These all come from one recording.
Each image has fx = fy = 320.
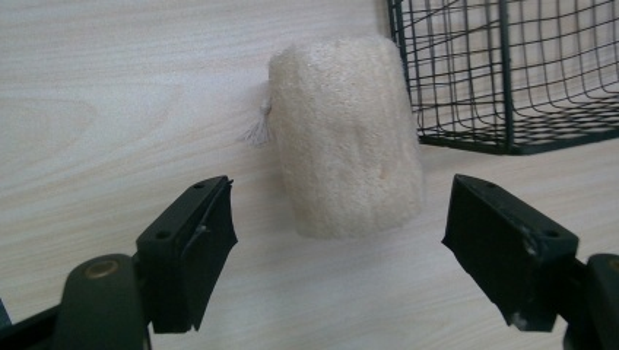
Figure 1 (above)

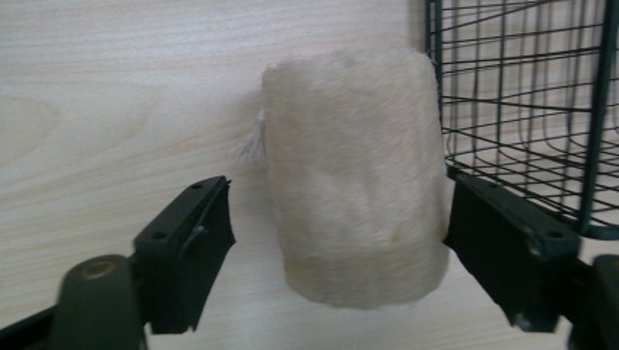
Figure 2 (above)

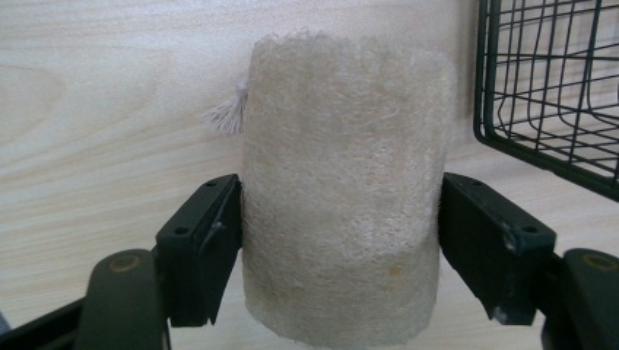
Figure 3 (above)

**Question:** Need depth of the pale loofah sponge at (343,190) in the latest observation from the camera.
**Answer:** 7.5 cm

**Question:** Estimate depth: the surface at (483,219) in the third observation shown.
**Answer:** 7.4 cm

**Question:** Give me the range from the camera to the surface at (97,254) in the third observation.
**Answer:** 14.4 cm

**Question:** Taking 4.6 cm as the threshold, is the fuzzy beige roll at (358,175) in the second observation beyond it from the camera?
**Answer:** Yes

